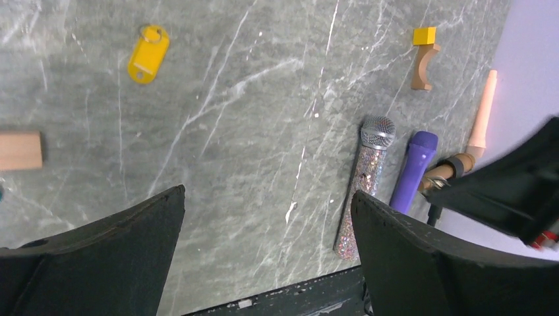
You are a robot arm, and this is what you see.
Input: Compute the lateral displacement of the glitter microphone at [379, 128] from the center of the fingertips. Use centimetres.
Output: right: 14.8
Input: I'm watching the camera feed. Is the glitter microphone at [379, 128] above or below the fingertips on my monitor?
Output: above
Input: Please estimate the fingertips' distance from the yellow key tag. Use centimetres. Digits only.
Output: 16.7
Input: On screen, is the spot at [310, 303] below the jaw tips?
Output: yes
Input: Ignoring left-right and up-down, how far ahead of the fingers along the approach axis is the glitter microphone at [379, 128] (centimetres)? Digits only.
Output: 21.1
